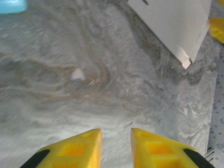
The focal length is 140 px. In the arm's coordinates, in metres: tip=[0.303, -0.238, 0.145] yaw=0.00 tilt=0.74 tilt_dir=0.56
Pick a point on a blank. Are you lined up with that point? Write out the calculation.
Blank: at (175, 24)
Where the gripper would land if it went straight down: (59, 103)
Error right in the picture ≈ 0.282 m
Error up in the picture ≈ 0.163 m
Picture right, in the arm's axes = (cos(yaw), sin(yaw)) = (cos(0.00), sin(0.00)) = (1.000, 0.000)
Picture up, in the arm's axes = (-sin(yaw), cos(yaw)) = (0.000, 1.000)
Move = error right * picture right + error up * picture up = 0.282 * (1.000, 0.000) + 0.163 * (0.000, 1.000) = (0.282, 0.163) m
New position = tip + move = (0.303, -0.238) + (0.282, 0.163) = (0.585, -0.075) m
Distance to move = sqrt(0.282^2 + 0.163^2) = 0.326 m
Lined up (within 0.02 m)? 0.326 >= 0.02, so no
